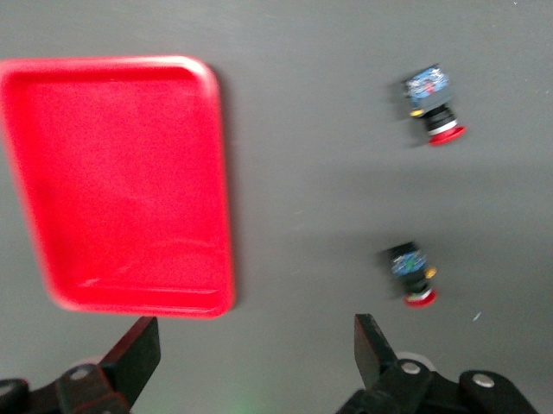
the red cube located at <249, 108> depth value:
No red cube in view
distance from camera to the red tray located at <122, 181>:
0.432 m
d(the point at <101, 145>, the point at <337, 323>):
0.393 m
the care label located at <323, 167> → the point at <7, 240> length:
Not in this picture
